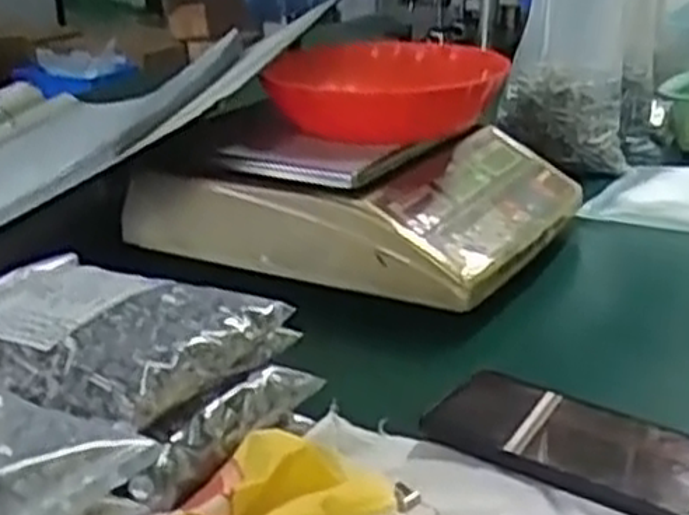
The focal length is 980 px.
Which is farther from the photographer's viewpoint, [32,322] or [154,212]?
[154,212]

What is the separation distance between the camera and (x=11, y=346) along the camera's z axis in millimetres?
482

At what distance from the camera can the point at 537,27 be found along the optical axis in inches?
43.12

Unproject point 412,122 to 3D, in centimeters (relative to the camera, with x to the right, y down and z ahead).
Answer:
(5.6, -11.2, 80.3)

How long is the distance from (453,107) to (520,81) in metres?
0.30

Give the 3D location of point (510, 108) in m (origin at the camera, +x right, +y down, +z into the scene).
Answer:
(0.182, -0.164, 1.059)

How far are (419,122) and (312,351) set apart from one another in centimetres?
21.8

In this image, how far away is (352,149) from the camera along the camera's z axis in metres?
0.77

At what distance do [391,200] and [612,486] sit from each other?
0.987 feet

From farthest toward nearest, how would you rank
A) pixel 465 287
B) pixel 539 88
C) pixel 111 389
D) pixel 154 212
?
1. pixel 539 88
2. pixel 154 212
3. pixel 465 287
4. pixel 111 389

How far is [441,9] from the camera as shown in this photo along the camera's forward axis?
5.707 feet

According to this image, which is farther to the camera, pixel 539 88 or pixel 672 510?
pixel 539 88

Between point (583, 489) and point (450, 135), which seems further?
point (450, 135)

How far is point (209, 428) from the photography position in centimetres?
49.2

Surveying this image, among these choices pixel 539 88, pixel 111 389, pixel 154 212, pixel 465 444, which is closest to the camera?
pixel 111 389

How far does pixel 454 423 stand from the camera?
1.833ft

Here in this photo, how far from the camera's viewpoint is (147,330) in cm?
49.8

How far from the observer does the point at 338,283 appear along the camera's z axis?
2.462ft

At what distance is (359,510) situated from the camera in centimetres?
48.1

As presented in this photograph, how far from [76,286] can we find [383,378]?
0.26 m

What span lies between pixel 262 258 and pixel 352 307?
0.261ft

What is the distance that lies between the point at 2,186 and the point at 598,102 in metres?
0.60

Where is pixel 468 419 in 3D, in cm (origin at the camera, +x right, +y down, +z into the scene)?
(7.1, 9.3, 56.1)
